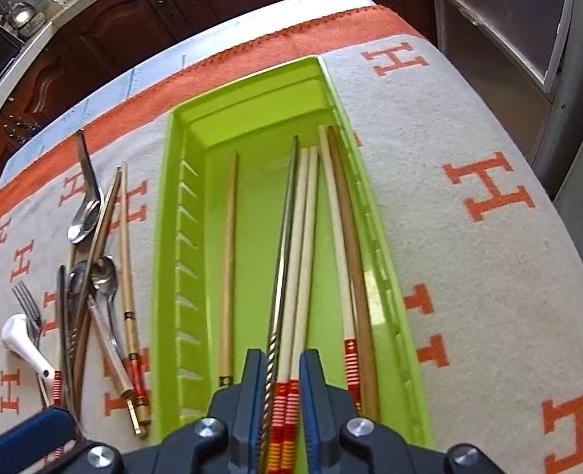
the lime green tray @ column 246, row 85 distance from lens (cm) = 24
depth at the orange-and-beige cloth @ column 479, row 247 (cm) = 17
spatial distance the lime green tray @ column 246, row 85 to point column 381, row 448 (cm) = 24
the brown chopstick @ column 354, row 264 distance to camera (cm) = 19
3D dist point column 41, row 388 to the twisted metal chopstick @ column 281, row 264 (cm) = 23
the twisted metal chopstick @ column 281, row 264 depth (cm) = 20
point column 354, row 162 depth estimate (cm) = 17
